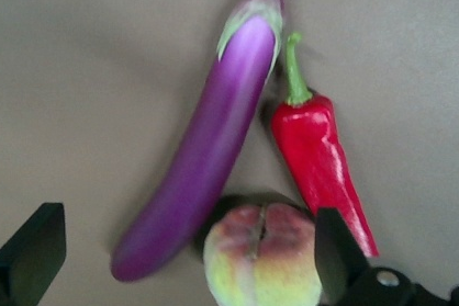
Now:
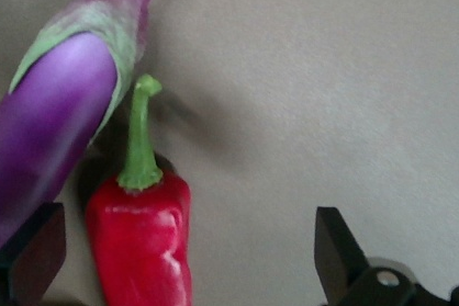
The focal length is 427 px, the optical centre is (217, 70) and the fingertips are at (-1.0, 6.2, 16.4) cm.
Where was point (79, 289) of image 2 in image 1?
[271, 181]
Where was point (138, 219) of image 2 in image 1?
[304, 120]
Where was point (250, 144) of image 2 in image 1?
[366, 68]
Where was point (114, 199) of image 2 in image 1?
[287, 111]
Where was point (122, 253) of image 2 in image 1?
[298, 142]
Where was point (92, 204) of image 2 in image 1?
[274, 118]
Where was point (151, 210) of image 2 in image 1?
[310, 113]
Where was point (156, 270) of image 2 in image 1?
[321, 149]
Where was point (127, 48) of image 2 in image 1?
[277, 20]
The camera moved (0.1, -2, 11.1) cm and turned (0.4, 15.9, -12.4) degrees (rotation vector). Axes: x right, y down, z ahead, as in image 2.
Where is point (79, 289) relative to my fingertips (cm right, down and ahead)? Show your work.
Same point in image 1: (271, 181)
Lens distortion: small
Corrected for the turn = (271, 181) rotated by (-0.4, -15.9, 12.4) degrees = (127, 182)
Parallax in y = 182 - 289 = -107 px
Pixels from centre = 182 - 70 = 112 px
Depth = (focal length × move down - pixels from centre × move ahead) / parallax = (427 × (-2) - 112 × 11.1) / (-107) = (-854 - 1243.2) / (-107) = -2097.2 / (-107) = 19.6 cm
Right of the camera = (x - centre x) × depth / focal length = (79 - 217) × 19.6 / 427 = -6.3 cm
Down from the camera = (y - centre y) × depth / focal length = (289 - 70) × 19.6 / 427 = 10.1 cm
Offset = (right, down, depth) - fingertips = (-6.3, 10.1, 19.6) - (-1.0, 6.2, 16.4) = (-5.3, 3.9, 3.2) cm
Between the fingers? no
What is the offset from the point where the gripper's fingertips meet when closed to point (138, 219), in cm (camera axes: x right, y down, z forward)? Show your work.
Same point in image 1: (304, 120)
Lens distortion: small
Corrected for the turn = (304, 120) rotated by (-0.4, -15.9, 12.4) degrees = (172, 127)
Parallax in y = 127 - 219 = -92 px
Pixels from centre = 127 - 70 = 57 px
Depth = (focal length × move down - pixels from centre × move ahead) / parallax = (427 × (-2) - 57 × 11.1) / (-92) = (-854 - 632.7) / (-92) = -1486.7 / (-92) = 16.2 cm
Right of the camera = (x - centre x) × depth / focal length = (138 - 217) × 16.2 / 427 = -3.0 cm
Down from the camera = (y - centre y) × depth / focal length = (219 - 70) × 16.2 / 427 = 5.7 cm
Offset = (right, down, depth) - fingertips = (-3.0, 5.7, 16.2) - (-1.0, 6.2, 16.4) = (-2.0, -0.5, -0.2) cm
Between the fingers? yes
